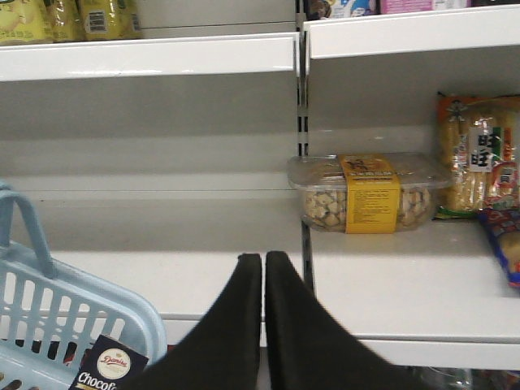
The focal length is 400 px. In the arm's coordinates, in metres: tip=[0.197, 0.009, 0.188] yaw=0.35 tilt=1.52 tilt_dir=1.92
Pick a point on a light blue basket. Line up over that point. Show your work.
Light blue basket: at (57, 296)
Spot straight below the gripper: below the image
Error right in the image ≈ -0.172 m
Error up in the image ≈ 0.176 m
Image right, in the arm's axes = (cos(yaw), sin(yaw)) = (cos(0.35), sin(0.35)) = (0.939, 0.343)
Image up, in the arm's axes = (-sin(yaw), cos(yaw)) = (-0.343, 0.939)
Move = error right * image right + error up * image up = -0.172 * (0.939, 0.343) + 0.176 * (-0.343, 0.939) = (-0.222, 0.106) m
Goal = tip + move = (0.197, 0.009) + (-0.222, 0.106) = (-0.025, 0.115) m
Distance to move = sqrt((-0.222)^2 + 0.106^2) = 0.246 m
Lined up to begin with (within 0.02 m)? 0.246 >= 0.02, so no
